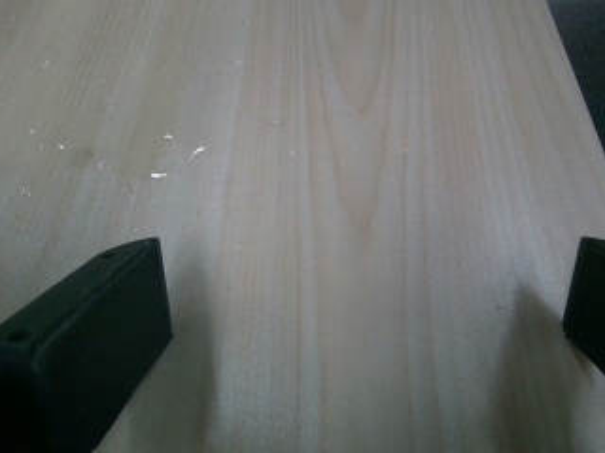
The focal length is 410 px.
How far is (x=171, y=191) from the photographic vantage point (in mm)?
115

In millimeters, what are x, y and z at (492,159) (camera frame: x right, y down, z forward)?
(56, -20, 117)

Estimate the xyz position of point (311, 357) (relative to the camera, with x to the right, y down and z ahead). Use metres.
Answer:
(0.002, 0.030, 0.093)

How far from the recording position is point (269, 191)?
0.374 ft

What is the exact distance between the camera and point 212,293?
101mm

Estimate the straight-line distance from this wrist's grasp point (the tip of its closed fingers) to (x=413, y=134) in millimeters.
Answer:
40

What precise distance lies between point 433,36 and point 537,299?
0.10 metres

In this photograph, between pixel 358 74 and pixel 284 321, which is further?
pixel 358 74

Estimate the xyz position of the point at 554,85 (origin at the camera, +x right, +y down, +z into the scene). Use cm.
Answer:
(8.3, -4.6, 12.9)

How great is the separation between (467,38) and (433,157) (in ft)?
0.18

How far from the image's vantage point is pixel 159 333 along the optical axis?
0.301ft

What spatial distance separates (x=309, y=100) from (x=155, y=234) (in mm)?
61

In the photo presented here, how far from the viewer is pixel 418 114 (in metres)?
0.12

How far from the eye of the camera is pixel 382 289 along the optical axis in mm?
100

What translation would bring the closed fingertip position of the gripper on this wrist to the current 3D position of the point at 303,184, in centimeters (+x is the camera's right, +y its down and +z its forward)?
(-1.6, -1.9, 0.2)

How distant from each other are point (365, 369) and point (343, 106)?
7.8 centimetres

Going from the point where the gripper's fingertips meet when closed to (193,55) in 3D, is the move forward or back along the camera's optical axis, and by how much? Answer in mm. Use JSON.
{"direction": "forward", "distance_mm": 27}

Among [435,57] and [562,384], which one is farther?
[435,57]

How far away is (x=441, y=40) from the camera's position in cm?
14.0

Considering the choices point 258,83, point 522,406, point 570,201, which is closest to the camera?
point 522,406

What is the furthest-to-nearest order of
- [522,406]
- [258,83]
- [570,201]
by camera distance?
1. [258,83]
2. [570,201]
3. [522,406]

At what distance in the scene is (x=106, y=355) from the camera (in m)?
0.06

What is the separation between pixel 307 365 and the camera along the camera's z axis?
0.304 feet

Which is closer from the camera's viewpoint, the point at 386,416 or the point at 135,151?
the point at 386,416

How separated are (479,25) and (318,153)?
82 mm

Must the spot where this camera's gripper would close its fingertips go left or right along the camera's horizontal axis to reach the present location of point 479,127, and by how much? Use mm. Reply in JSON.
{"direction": "right", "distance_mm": 38}

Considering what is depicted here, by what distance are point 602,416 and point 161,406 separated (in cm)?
9.6
